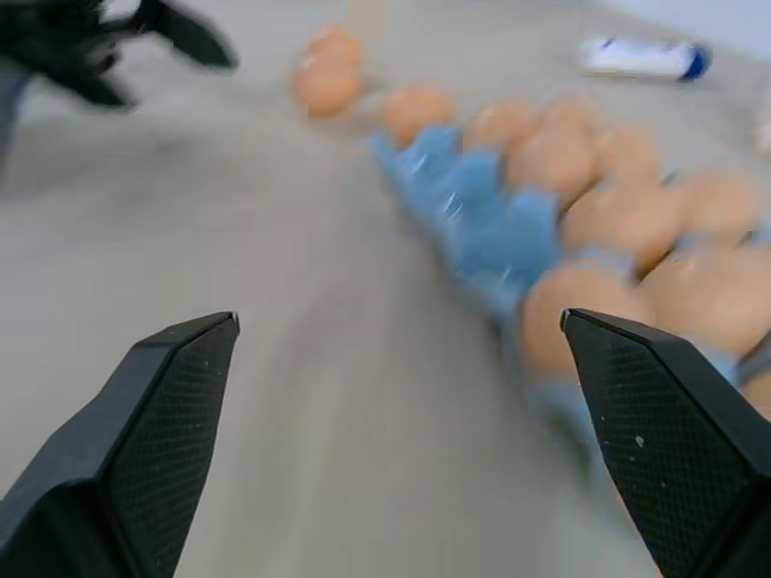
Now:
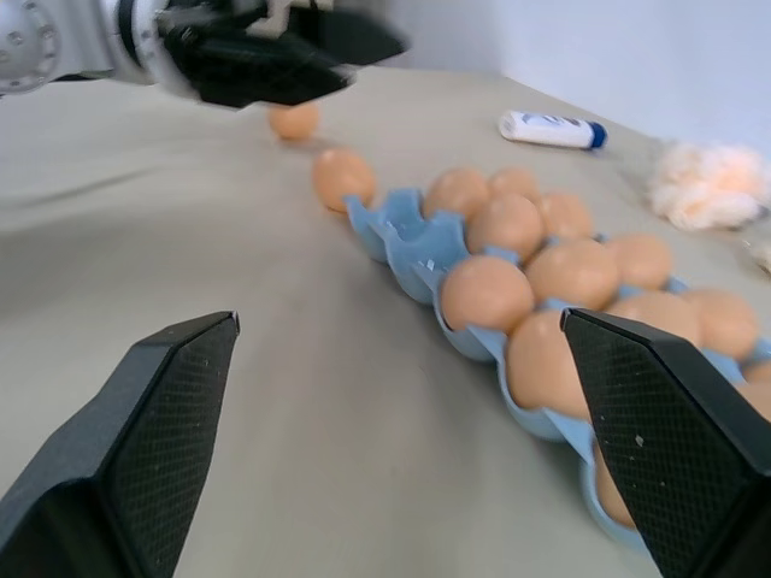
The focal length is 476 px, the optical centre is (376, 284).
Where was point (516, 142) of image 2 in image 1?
[594, 75]
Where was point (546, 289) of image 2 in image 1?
[583, 236]
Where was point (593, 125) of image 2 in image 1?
[693, 50]
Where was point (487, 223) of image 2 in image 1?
[526, 160]
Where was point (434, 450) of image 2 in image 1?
[428, 413]
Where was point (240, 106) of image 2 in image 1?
moved
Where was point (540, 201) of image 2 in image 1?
[597, 133]
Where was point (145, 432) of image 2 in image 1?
on the gripper
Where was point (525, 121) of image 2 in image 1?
[606, 46]
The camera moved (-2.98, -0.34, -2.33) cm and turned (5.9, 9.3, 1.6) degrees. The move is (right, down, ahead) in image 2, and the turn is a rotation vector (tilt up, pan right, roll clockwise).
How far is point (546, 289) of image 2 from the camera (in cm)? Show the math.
Same point in image 1: (583, 236)
Lens distortion: small
With the camera's turn undone = (583, 236) rotated by (-5.9, -9.3, -1.6) degrees = (495, 282)
Parallax in x = 495 - 546 = -51 px
Pixels from centre = 495 - 376 = 119 px
Depth = (focal length × move right - pixels from centre × move ahead) / parallax = (476 × (-2.98) - 119 × (-2.33)) / (-51) = (-1418.48 - (-277.27)) / (-51) = -1141.21 / (-51) = 22.4 cm
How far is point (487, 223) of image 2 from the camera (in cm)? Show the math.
Same point in image 1: (526, 160)
Lens distortion: small
With the camera's turn undone = (526, 160) rotated by (-5.9, -9.3, -1.6) degrees = (440, 212)
Parallax in x = 440 - 487 = -47 px
Pixels from centre = 440 - 376 = 64 px
Depth = (focal length × move right - pixels from centre × move ahead) / parallax = (476 × (-2.98) - 64 × (-2.33)) / (-47) = (-1418.48 - (-149.12)) / (-47) = -1269.36 / (-47) = 27.0 cm
